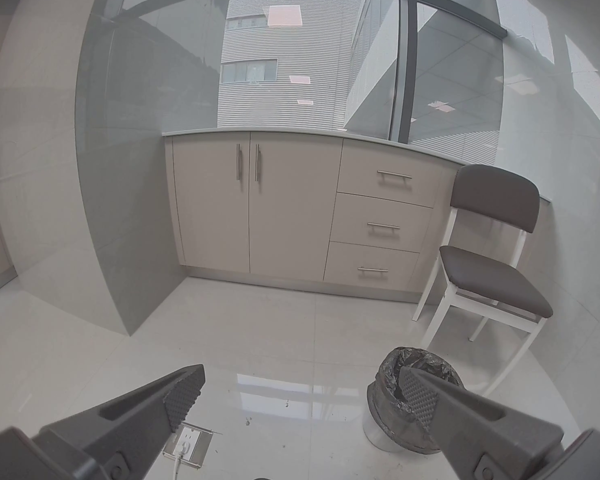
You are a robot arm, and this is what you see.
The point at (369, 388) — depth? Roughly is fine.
about 18 in

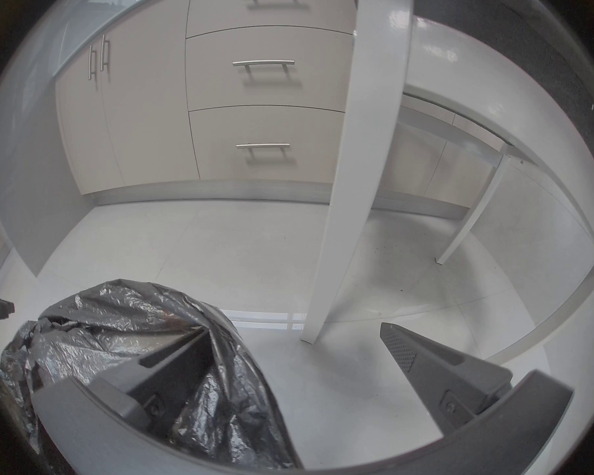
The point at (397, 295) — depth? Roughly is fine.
about 14 in

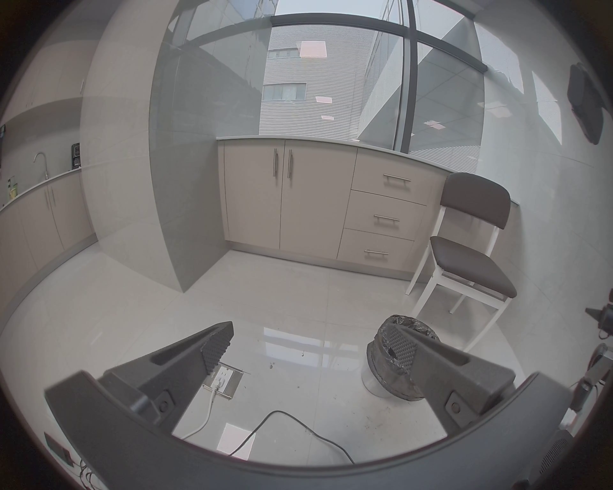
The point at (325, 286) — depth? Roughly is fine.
about 38 in

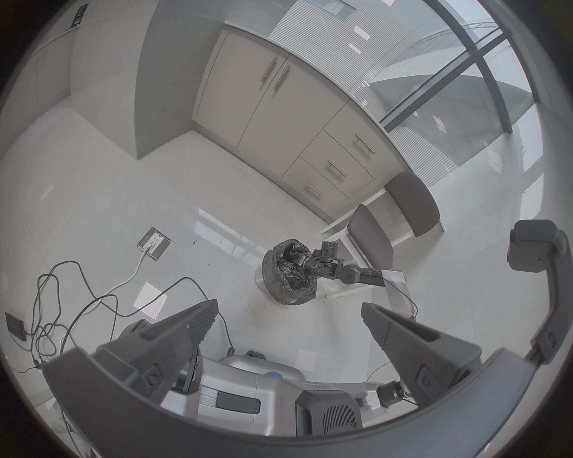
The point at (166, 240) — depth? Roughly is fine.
about 23 in

